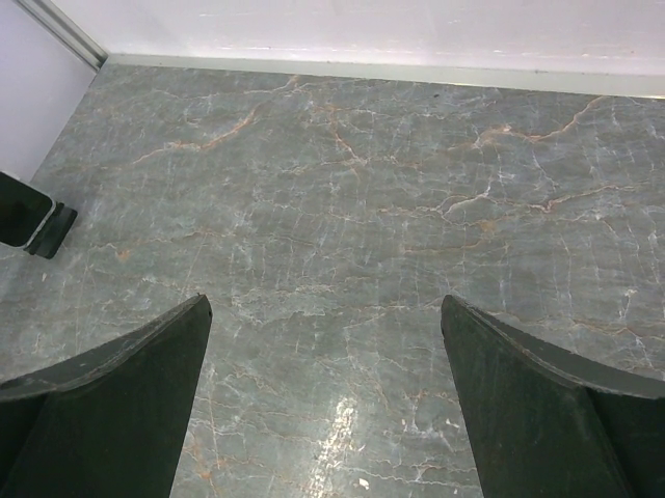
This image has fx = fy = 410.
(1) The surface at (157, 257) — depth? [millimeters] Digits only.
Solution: 440
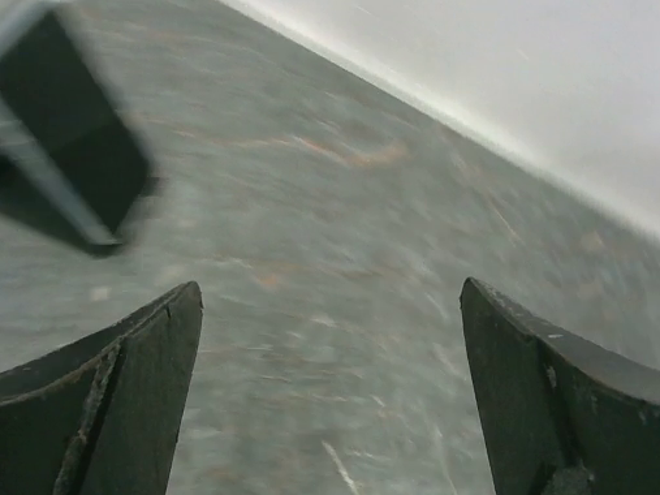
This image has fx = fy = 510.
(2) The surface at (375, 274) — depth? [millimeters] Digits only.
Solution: 468
